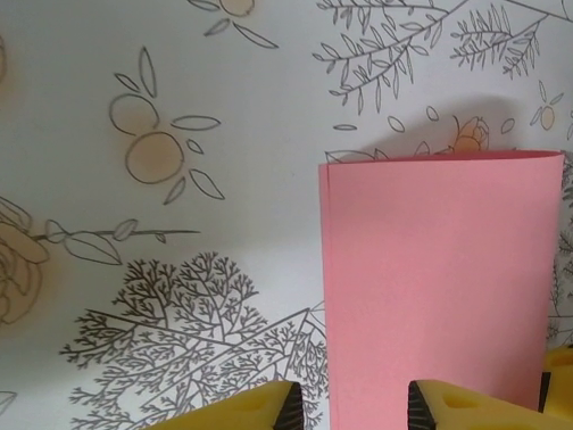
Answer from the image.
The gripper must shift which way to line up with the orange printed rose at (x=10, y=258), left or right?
left
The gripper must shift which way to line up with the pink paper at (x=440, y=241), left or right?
right
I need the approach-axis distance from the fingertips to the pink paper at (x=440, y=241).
5.5 centimetres
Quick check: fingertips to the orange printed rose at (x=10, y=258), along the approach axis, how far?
0.9 centimetres
